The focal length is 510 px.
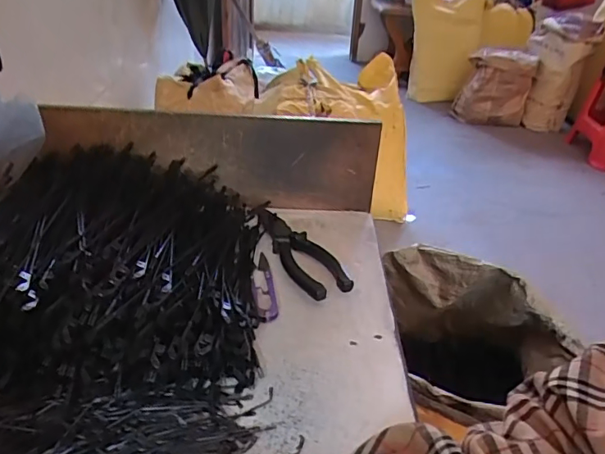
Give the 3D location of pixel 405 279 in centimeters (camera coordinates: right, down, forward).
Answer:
(17.4, 8.8, 85.8)

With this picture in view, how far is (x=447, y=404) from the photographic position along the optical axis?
0.602m

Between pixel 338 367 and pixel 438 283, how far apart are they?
0.479m

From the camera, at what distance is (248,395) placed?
1.239 feet

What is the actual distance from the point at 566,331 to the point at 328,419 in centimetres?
50.5

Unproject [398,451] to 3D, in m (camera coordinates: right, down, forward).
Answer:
(0.055, 0.129, 0.290)

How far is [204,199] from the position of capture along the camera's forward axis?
0.559 metres

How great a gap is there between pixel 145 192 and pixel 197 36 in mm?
1960

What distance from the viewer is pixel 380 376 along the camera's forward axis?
1.323 feet

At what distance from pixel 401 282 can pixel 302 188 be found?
1.079 ft

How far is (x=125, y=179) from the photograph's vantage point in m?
0.519

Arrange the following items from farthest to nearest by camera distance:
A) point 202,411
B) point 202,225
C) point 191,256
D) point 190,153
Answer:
point 190,153 > point 202,225 > point 191,256 > point 202,411

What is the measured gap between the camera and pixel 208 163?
59.7 cm

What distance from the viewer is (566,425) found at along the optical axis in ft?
0.905

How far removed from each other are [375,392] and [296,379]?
0.062 metres

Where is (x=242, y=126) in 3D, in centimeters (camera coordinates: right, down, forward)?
(-6.8, -11.4, 57.4)

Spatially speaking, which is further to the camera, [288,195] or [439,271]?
[439,271]

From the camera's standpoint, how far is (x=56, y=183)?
49.1 centimetres

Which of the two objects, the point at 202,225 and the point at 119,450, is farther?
the point at 202,225

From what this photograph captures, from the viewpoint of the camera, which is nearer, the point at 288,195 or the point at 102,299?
the point at 102,299

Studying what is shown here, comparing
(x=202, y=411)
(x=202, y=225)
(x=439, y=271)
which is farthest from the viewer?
(x=439, y=271)

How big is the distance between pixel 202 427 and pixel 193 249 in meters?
0.168

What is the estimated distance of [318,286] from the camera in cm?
46.0
